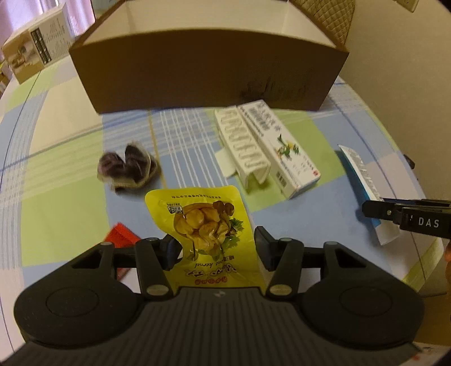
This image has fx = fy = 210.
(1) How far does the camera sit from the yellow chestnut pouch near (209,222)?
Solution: About 14.3 cm
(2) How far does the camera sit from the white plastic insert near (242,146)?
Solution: About 20.2 cm
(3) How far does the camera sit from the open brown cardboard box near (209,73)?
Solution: About 22.8 cm
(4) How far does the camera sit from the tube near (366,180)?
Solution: About 21.1 cm
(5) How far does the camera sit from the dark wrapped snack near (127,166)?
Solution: About 18.7 cm
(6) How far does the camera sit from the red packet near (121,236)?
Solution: About 18.8 cm
